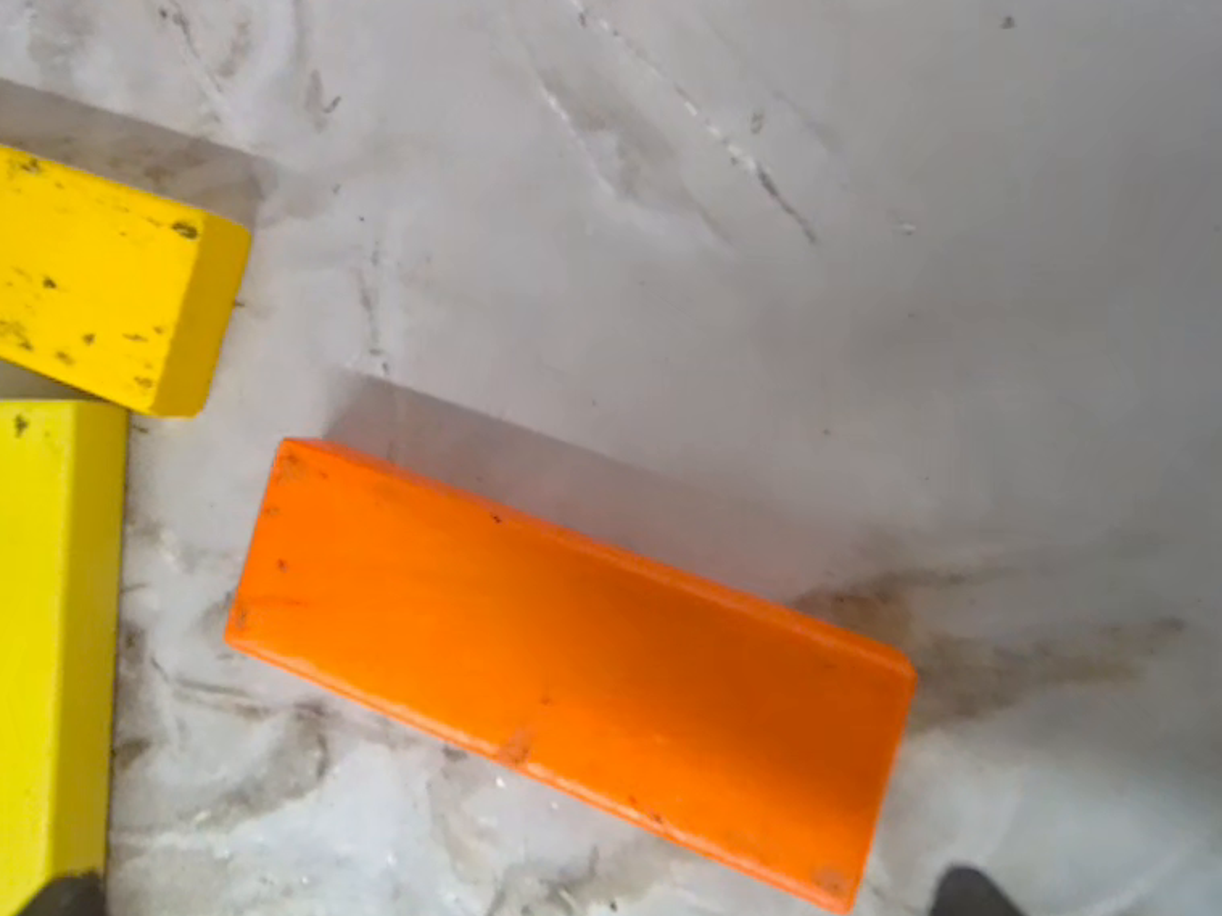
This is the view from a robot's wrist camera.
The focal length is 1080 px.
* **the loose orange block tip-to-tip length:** 8.8 centimeters
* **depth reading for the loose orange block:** 14.1 centimeters
